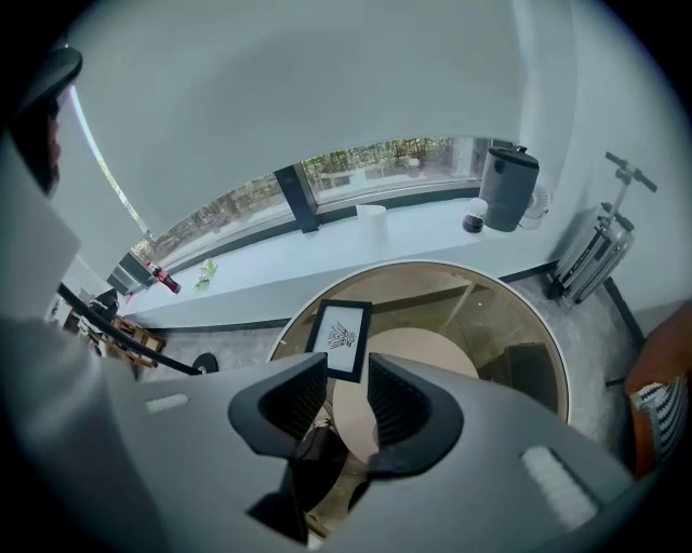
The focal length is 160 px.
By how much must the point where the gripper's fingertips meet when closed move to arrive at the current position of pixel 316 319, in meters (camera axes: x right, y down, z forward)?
(-0.056, 0.037, 0.214)

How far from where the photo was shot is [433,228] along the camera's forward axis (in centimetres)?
54.0

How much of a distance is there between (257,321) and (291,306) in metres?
0.250

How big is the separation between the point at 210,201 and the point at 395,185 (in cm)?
78.9

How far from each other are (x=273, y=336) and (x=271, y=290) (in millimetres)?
360

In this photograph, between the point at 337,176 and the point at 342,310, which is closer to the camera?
the point at 342,310

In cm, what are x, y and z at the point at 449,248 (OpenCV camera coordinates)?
(32.9, -8.3, 47.1)

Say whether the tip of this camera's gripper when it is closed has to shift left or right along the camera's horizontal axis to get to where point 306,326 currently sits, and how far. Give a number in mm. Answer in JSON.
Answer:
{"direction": "left", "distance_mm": 85}

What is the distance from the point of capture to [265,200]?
0.709 m

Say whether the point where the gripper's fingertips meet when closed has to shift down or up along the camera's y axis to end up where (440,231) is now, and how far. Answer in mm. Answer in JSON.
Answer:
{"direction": "up", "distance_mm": 206}

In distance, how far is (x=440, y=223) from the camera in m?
0.550

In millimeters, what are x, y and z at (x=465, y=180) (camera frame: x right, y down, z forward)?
(594, -473, 644)

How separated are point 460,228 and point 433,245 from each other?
152 millimetres

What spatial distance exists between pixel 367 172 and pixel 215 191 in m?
0.622

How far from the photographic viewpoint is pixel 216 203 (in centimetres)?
67.7

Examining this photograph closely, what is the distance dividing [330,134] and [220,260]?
0.806m

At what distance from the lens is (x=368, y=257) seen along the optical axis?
52.0 cm

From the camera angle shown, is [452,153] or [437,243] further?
[452,153]

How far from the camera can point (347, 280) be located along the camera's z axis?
0.396 meters

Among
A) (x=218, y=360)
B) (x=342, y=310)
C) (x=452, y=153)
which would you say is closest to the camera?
(x=342, y=310)

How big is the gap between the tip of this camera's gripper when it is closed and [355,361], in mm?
179

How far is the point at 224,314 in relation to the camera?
27.10 inches

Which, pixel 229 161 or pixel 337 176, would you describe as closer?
pixel 229 161

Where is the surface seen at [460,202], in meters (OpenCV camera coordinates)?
(0.511, -0.328, 0.615)

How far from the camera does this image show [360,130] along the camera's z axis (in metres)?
0.376

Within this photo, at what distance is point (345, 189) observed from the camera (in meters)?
0.711

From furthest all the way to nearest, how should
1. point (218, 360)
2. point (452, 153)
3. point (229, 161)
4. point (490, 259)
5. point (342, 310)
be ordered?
1. point (218, 360)
2. point (452, 153)
3. point (490, 259)
4. point (229, 161)
5. point (342, 310)
